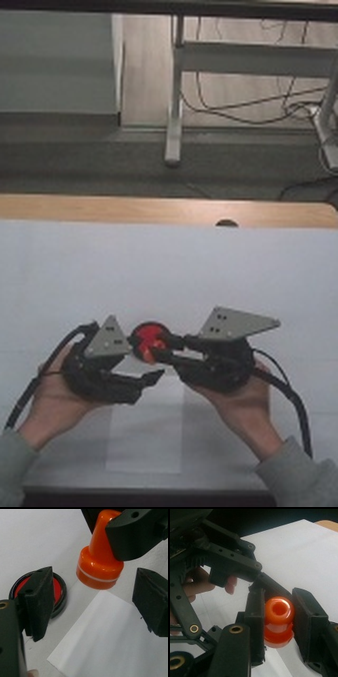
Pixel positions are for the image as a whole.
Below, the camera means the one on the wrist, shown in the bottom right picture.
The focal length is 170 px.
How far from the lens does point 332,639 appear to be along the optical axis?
0.205ft

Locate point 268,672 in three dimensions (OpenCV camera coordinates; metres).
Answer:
(0.016, 0.092, 0.194)

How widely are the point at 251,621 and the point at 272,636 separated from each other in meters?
0.03

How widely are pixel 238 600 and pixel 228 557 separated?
162mm

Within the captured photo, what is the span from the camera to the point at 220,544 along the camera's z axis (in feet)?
0.51

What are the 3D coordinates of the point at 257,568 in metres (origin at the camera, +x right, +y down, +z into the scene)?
(0.003, -0.021, 0.145)

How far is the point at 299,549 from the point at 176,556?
332 mm

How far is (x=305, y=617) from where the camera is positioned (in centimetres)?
7.6

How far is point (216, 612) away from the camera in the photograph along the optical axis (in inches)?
11.01

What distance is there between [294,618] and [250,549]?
0.296 ft

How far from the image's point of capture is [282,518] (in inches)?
29.49

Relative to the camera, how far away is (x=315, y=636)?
2.87 inches

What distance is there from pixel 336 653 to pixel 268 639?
44 millimetres

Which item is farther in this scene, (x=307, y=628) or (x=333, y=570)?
(x=333, y=570)

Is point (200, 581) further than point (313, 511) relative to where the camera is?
No

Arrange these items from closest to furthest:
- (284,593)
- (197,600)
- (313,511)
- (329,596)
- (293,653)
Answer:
1. (284,593)
2. (293,653)
3. (329,596)
4. (197,600)
5. (313,511)

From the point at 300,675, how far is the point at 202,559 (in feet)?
0.52

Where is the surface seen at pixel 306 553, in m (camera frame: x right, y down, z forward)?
(0.121, -0.092, 0.387)

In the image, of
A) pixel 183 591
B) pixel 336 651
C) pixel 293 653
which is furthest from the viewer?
pixel 293 653

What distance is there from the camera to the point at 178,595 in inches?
4.60

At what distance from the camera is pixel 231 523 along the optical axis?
619 millimetres

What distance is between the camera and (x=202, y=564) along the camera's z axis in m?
0.15

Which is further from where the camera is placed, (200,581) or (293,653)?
(293,653)
